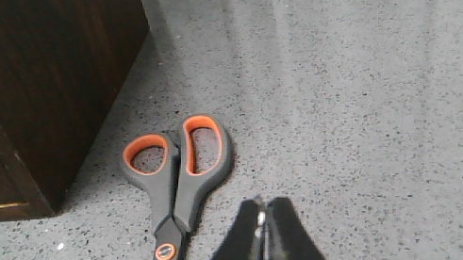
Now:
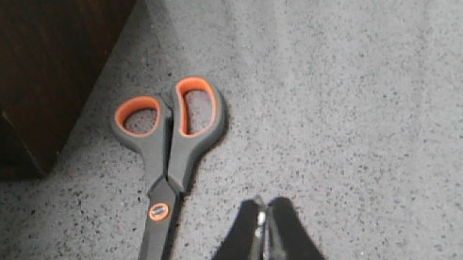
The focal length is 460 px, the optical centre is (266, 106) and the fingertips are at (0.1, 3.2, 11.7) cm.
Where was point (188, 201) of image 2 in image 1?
[194, 241]
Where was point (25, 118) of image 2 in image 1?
[36, 157]
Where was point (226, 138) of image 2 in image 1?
[232, 177]
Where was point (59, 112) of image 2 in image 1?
[69, 150]
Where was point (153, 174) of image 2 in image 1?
[159, 213]
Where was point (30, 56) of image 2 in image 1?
[43, 96]
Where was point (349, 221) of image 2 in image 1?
out of view
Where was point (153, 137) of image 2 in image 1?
[160, 175]
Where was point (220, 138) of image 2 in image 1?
[226, 177]
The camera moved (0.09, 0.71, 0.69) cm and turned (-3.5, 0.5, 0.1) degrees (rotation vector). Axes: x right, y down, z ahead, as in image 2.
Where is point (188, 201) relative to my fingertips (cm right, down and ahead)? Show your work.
In image 1: (194, 241)
Lens distortion: small
Corrected for the turn = (194, 241) rotated by (3.5, -0.5, -0.1) degrees = (191, 211)
Shift in y = 211 - 201 = 10 px
Pixels from centre = 211 - 106 = 105 px
Depth = (focal length × move down - pixels from centre × move ahead) / shift = (460 × 0.71 - 105 × 0.69) / 10 = (326.6 - 72.45) / 10 = 254.15 / 10 = 25.4 cm
Right of the camera = (x - centre x) × depth / focal length = (188 - 266) × 25.4 / 460 = -4.3 cm
Down from the camera = (y - centre y) × depth / focal length = (201 - 106) × 25.4 / 460 = 5.2 cm
Offset = (right, down, depth) - fingertips = (-4.3, 5.2, 25.4) - (0.1, 3.2, 11.7) = (-4.4, 2.0, 13.7) cm
Would the fingertips close on that exact spot? no
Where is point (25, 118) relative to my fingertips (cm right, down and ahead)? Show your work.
In image 1: (36, 157)
Lens distortion: small
Corrected for the turn = (36, 157) rotated by (3.5, -0.5, -0.1) degrees = (32, 129)
Shift in y = 129 - 118 = 11 px
Pixels from centre = 129 - 106 = 23 px
Depth = (focal length × move down - pixels from centre × move ahead) / shift = (460 × 0.71 - 23 × 0.69) / 11 = (326.6 - 15.87) / 11 = 310.73 / 11 = 28.2 cm
Right of the camera ≈ -14.5 cm
Down from the camera ≈ 0.7 cm
Offset = (right, down, depth) - fingertips = (-14.5, 0.7, 28.2) - (0.1, 3.2, 11.7) = (-14.6, -2.5, 16.5) cm
Would the fingertips close on that exact spot? no
